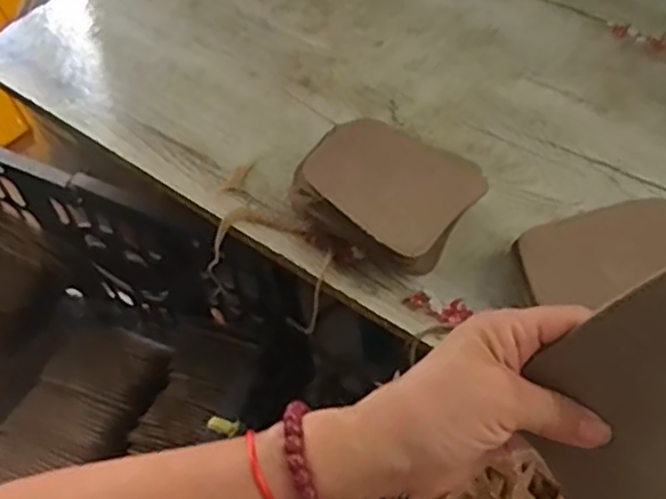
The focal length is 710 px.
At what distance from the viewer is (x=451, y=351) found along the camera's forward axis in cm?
31.5

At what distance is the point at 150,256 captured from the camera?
29.87 inches

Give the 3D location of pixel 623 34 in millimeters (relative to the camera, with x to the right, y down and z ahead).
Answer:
(269, -200, 647)

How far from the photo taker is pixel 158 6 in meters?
0.714

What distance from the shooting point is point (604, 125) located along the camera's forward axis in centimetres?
58.2

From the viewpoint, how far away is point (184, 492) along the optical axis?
305 millimetres

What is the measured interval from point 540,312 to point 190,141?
1.249 ft

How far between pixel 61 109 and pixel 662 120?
514 millimetres

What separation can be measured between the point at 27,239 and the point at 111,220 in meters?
0.154

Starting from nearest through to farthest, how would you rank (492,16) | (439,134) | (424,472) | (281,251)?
(424,472) → (281,251) → (439,134) → (492,16)

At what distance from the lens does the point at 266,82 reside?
0.642 m

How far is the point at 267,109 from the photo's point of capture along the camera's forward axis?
0.626 meters

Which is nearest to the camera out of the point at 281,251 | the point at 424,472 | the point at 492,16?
the point at 424,472

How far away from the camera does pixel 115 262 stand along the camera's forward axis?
0.819 m

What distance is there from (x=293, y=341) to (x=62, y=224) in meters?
0.289

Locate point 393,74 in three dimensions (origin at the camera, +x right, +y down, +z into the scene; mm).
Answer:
(55, -157, 641)

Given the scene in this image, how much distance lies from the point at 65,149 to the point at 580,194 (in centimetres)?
77.1

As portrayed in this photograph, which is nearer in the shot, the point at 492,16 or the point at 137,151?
the point at 137,151

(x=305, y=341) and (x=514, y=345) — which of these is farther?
(x=305, y=341)

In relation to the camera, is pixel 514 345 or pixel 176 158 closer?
pixel 514 345

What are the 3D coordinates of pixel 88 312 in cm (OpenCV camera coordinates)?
(-31.0, 8.0, 93.2)

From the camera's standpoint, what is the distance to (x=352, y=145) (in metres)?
0.525

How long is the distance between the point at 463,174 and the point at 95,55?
14.75 inches
